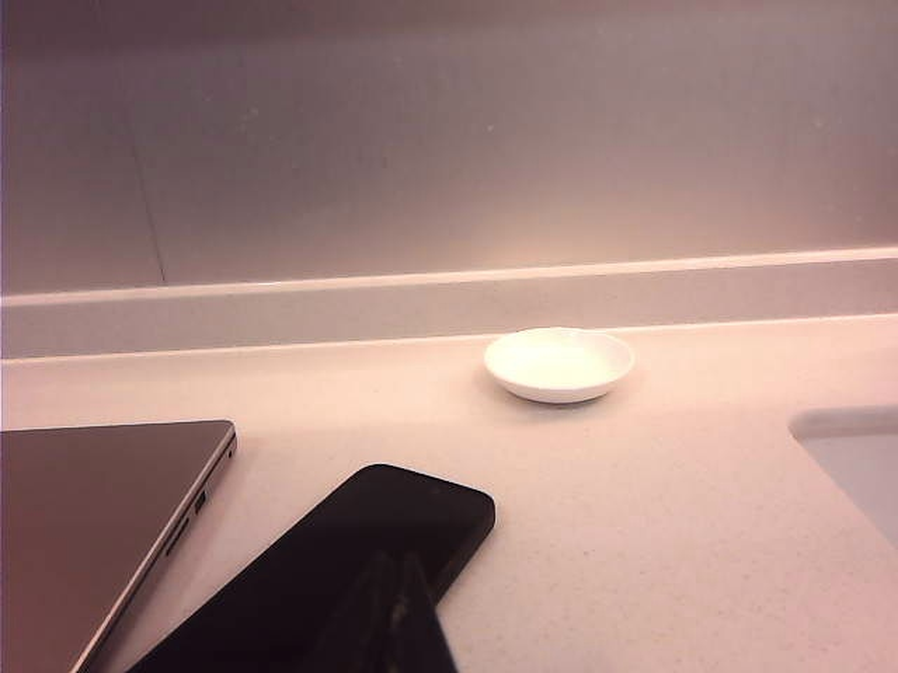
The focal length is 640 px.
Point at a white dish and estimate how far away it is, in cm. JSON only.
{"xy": [559, 365], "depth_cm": 46.3}
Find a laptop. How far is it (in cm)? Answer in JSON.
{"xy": [101, 504], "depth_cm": 30.7}
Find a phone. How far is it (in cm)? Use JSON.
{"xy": [263, 623], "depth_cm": 24.7}
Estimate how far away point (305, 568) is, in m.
0.273
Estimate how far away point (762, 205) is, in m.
0.514
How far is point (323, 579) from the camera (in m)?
0.266
